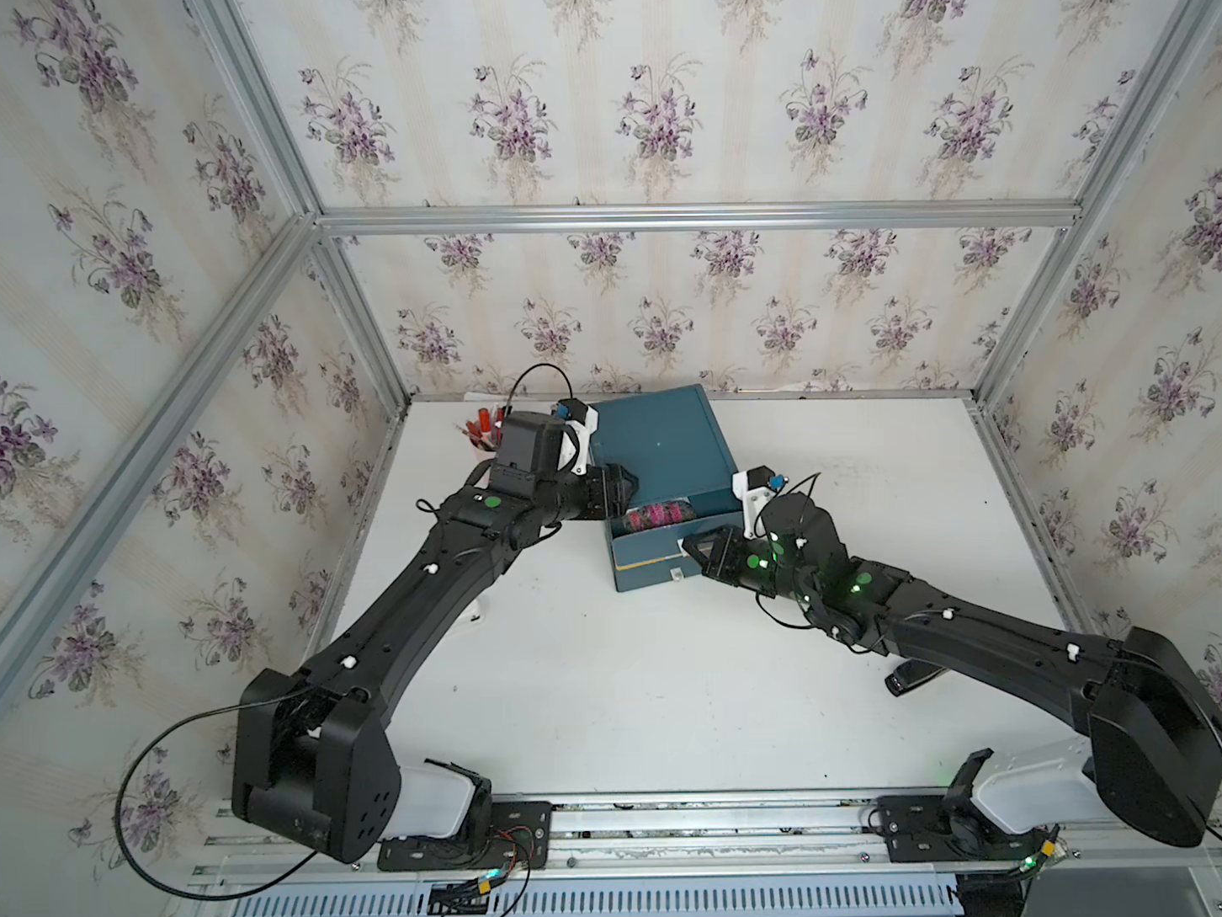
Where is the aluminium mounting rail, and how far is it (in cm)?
(937, 834), 74.2 cm
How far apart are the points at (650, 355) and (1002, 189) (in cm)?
64.8
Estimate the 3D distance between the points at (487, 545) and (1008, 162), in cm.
93.4
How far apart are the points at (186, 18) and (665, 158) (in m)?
0.599
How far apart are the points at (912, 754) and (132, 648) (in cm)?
93.6
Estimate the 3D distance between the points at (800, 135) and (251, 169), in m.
0.767
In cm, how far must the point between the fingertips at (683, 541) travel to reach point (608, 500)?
13.2
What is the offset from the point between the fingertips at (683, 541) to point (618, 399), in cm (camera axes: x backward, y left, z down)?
-11.0, 9.3, -19.4
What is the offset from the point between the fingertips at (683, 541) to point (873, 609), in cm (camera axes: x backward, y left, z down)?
21.5, -17.6, 3.3
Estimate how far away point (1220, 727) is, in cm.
45.1
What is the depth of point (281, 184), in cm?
88.6
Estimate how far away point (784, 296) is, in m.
1.110
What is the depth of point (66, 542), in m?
0.561
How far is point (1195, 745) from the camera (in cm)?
44.3
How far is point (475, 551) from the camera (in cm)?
53.7
